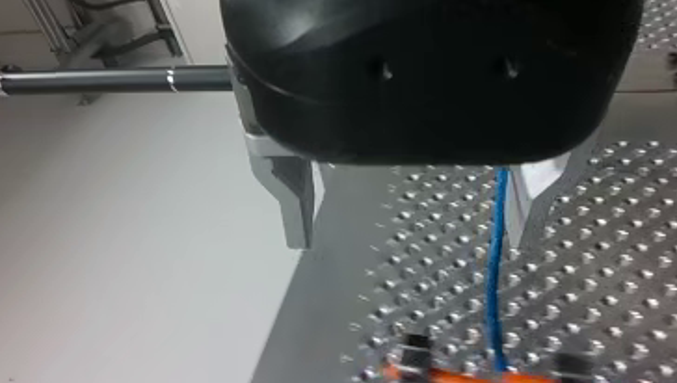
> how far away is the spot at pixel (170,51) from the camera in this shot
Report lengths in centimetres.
Close to 228.3 centimetres.
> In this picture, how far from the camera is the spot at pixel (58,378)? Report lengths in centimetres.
Close to 126.5 centimetres.
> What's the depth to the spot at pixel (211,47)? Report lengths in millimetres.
Its depth is about 1984 millimetres.
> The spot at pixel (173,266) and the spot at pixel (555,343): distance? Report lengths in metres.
The distance is about 1.291 metres.
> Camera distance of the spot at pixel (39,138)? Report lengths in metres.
Its depth is about 2.059 metres.
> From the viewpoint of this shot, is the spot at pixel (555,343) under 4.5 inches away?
No
